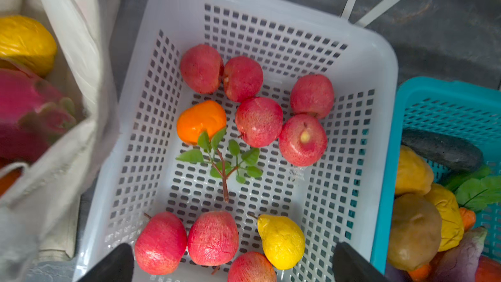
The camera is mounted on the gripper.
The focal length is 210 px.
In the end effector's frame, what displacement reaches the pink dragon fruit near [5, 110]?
21.1 centimeters to the left, 1.5 centimeters up, 12.9 centimeters forward
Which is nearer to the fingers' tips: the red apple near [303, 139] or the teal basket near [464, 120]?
The red apple
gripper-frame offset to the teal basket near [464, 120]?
29.6 centimeters to the right, 2.1 centimeters down, 18.4 centimeters forward
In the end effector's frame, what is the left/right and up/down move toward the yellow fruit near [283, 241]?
6.3 centimeters to the right, 13.1 centimeters down
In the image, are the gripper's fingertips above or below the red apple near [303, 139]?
Below
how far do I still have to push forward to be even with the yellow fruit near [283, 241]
About 10.9 centimeters
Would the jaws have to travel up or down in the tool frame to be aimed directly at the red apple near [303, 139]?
Down
